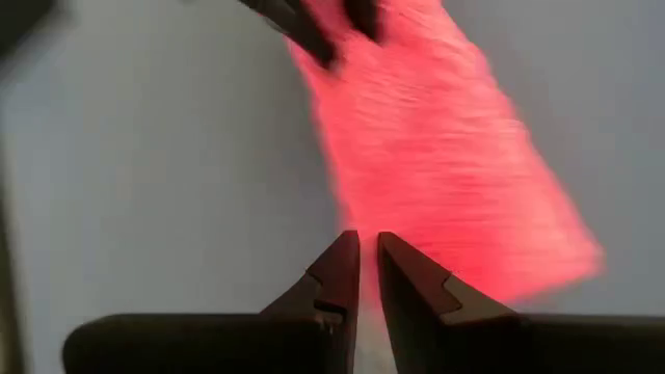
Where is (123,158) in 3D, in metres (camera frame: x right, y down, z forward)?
(-0.130, -0.018, 0.205)

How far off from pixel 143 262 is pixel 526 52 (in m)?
0.23

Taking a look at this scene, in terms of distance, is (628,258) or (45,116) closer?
(628,258)

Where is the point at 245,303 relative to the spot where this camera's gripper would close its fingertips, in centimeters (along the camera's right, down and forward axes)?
(-5.5, 3.9, 5.7)

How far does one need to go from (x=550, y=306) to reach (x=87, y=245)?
0.794ft

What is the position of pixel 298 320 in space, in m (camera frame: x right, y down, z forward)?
(-0.004, 0.014, 0.035)

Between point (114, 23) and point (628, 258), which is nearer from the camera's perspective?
point (628, 258)

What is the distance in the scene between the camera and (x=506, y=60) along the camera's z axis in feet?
0.54

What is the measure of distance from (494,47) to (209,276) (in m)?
0.19

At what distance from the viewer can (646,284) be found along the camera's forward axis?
0.13 meters

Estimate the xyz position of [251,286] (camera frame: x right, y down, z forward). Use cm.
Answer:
(-4.1, 4.9, 16.8)

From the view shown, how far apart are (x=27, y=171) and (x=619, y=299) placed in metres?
0.33

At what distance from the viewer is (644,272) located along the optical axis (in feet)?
0.43

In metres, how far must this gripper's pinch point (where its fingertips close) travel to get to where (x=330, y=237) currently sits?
0.06

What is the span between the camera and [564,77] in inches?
6.12

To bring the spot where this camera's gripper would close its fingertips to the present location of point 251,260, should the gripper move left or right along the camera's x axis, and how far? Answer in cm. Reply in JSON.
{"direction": "left", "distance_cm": 5.3}

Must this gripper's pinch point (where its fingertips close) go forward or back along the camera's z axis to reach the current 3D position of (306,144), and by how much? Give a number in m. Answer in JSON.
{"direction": "forward", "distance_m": 0.069}

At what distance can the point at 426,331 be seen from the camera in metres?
0.06

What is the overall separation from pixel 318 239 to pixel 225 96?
0.337 ft

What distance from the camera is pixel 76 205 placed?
0.20 metres

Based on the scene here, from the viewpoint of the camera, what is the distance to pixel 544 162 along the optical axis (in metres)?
0.15

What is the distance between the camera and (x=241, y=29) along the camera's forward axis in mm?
205

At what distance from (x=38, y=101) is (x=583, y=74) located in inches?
13.05

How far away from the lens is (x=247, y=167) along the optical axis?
0.602 feet

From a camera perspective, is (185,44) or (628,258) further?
(185,44)
